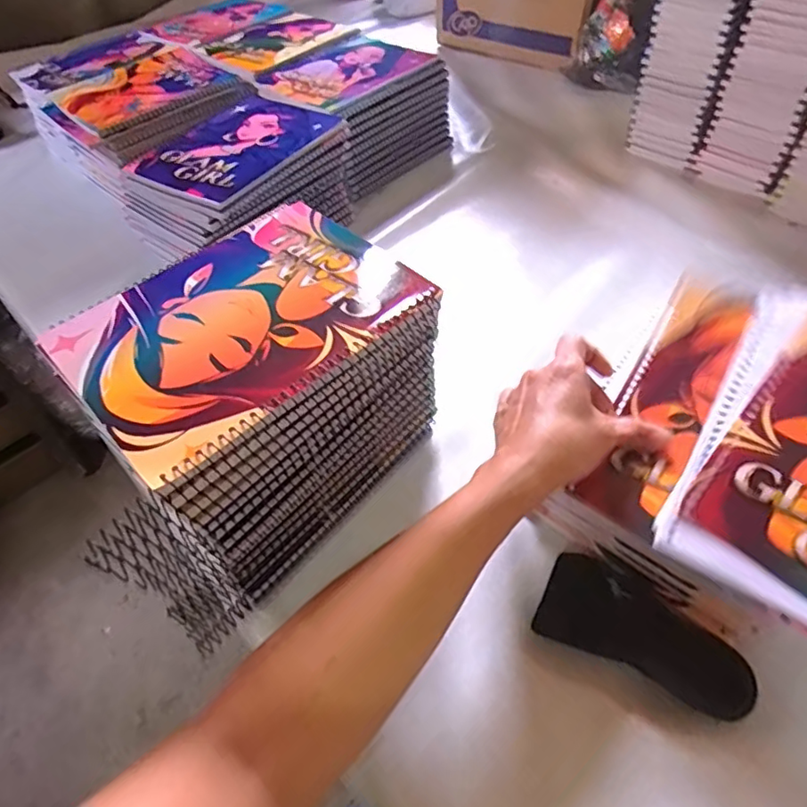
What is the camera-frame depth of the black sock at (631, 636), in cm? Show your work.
Edges: (545, 585), (758, 688)
Actual size across the view ≈ 14.5 cm
Size in pixels = sqrt((758 - 545)^2 + (688 - 585)^2) = 237 px
Focal length ≈ 570 px
Distance = focal length * actual size / size in pixels = 570 * 14.5 / 237 = 34.9 cm
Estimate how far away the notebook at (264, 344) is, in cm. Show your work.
Edges: (104, 435), (383, 249)
Actual size across the view ≈ 20.4 cm
Size in pixels = sqrt((383 - 104)^2 + (435 - 249)^2) = 335 px
Distance = focal length * actual size / size in pixels = 570 * 20.4 / 335 = 34.7 cm
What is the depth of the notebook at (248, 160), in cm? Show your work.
Edges: (127, 170), (343, 123)
Actual size across the view ≈ 23.9 cm
Size in pixels = sqrt((343 - 127)^2 + (170 - 123)^2) = 221 px
Distance = focal length * actual size / size in pixels = 570 * 23.9 / 221 = 61.6 cm
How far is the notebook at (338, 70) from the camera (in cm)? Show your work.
Edges: (254, 83), (444, 63)
Actual size across the view ≈ 24.6 cm
Size in pixels = sqrt((444 - 254)^2 + (83 - 63)^2) = 191 px
Distance = focal length * actual size / size in pixels = 570 * 24.6 / 191 = 73.4 cm
